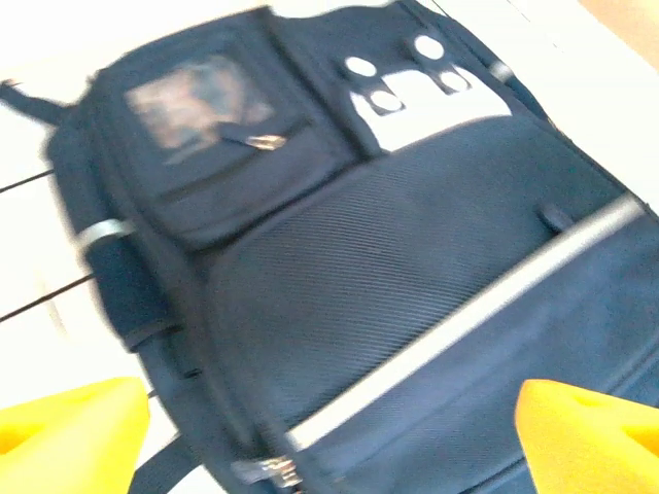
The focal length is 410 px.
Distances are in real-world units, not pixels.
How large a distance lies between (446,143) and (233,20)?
0.206 meters

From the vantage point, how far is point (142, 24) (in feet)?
1.306

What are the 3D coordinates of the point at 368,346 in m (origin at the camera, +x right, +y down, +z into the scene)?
(0.019, 0.045, 0.187)

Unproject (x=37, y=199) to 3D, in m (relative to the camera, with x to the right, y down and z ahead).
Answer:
(-0.228, -0.040, 0.317)

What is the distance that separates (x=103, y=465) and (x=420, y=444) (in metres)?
0.150

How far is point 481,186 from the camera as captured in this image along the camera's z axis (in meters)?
0.235

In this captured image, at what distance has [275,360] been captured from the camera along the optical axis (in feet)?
0.599

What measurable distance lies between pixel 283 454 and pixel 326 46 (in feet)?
0.901

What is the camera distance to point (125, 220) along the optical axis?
25.7cm

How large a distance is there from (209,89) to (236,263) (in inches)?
6.44

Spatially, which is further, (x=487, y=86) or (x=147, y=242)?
(x=487, y=86)

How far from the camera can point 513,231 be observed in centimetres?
22.4

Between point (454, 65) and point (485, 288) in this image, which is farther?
point (454, 65)

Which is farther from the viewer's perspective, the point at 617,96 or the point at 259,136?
the point at 617,96

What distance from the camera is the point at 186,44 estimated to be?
31.8cm

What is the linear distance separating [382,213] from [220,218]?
9.3 cm

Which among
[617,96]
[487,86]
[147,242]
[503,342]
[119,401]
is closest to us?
[119,401]

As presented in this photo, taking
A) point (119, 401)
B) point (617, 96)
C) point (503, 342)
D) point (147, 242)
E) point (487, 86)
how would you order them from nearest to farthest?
point (119, 401)
point (503, 342)
point (147, 242)
point (487, 86)
point (617, 96)

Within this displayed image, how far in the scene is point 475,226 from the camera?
222 millimetres

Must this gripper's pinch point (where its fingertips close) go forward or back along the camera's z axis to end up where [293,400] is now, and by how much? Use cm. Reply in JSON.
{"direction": "forward", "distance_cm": 8.4}

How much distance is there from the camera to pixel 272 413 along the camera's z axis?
0.579 ft

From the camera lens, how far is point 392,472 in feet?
0.617

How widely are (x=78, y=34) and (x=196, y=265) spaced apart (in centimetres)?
29.9

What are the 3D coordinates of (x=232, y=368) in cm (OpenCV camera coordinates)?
(-4.3, 5.5, 18.5)

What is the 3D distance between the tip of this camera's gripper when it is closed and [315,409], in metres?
0.092

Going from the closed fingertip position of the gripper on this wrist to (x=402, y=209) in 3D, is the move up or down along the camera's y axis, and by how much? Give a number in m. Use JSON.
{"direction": "up", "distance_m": 0.056}

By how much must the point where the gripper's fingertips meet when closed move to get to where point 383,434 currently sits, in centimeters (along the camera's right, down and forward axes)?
(2.4, 5.1, 9.1)
